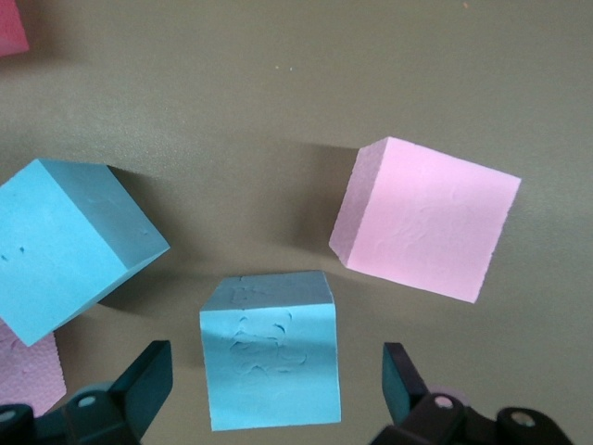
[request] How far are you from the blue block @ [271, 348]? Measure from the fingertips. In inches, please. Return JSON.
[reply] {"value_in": 0.4}
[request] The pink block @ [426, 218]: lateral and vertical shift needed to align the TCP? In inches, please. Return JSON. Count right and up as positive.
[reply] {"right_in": 2.6, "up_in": 2.6}
